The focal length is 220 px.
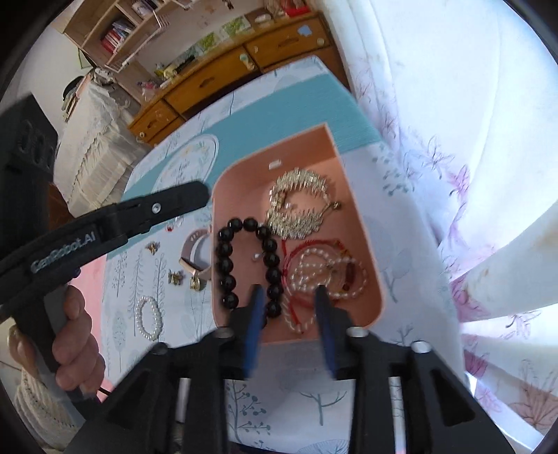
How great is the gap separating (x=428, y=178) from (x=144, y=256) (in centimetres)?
56.6

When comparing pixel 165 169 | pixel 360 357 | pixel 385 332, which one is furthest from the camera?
pixel 165 169

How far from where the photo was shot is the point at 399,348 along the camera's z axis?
2.73 inches

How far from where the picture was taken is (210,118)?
0.422 meters

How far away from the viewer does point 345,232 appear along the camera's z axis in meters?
0.185

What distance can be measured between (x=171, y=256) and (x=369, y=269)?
269 millimetres

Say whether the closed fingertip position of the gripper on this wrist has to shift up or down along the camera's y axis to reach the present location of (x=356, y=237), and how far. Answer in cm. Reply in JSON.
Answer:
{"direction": "up", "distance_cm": 3.9}

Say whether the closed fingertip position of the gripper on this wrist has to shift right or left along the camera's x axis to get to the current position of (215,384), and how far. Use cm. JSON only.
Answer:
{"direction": "left", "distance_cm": 2.3}

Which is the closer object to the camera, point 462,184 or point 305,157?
point 305,157

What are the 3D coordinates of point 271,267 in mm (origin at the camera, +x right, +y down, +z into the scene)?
(-15, 25, 191)

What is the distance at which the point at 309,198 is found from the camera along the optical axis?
0.703 feet

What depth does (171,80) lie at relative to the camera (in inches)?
35.48

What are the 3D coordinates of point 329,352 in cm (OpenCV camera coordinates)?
(1.6, 4.4, 7.3)

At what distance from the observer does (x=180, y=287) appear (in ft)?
0.834

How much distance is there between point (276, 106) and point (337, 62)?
0.708 m

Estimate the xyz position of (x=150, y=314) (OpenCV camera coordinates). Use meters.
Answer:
(-0.214, 0.115, 0.267)

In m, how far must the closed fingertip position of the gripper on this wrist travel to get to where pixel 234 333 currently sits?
0.055

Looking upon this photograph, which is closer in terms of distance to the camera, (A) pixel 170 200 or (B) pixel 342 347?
(B) pixel 342 347

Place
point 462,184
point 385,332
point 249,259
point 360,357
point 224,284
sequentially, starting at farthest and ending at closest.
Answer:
1. point 462,184
2. point 249,259
3. point 224,284
4. point 385,332
5. point 360,357

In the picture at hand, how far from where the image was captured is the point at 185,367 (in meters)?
0.062

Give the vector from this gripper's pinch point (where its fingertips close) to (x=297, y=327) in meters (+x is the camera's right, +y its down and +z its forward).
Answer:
(0.007, 0.036, 0.040)

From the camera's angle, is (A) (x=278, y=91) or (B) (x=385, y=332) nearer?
(B) (x=385, y=332)

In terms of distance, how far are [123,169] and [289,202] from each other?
4.724ft

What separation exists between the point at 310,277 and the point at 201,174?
267 millimetres

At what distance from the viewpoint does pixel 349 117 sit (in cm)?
24.1

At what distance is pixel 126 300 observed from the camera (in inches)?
12.38

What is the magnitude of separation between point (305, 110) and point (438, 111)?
0.206 metres
